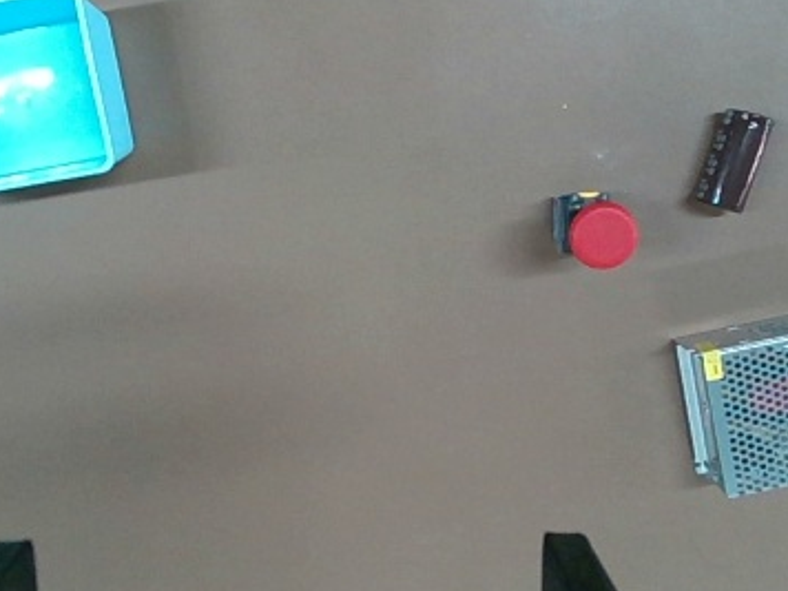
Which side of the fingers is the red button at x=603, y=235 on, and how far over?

right by 155 mm

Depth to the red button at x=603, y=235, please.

489 mm

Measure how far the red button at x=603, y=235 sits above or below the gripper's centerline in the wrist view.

up by 32 mm

